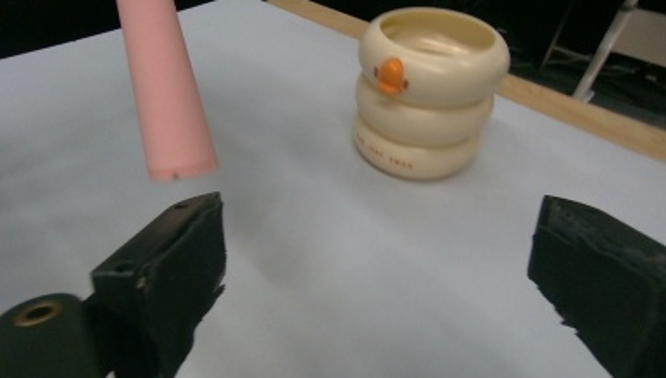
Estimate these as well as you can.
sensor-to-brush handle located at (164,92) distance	162 mm
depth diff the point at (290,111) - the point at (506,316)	144 mm
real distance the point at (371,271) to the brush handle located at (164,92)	152 mm
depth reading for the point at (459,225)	261 mm
